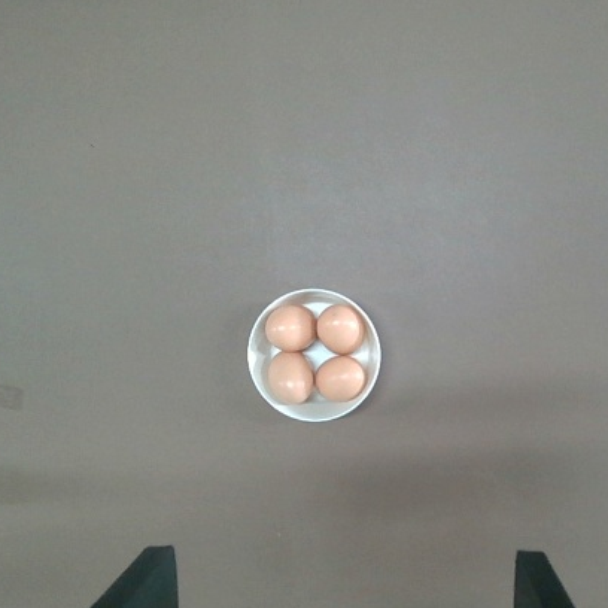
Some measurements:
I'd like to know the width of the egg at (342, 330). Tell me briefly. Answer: 4.4 cm
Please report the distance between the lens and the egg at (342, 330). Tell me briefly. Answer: The egg at (342, 330) sits about 50.7 cm away.
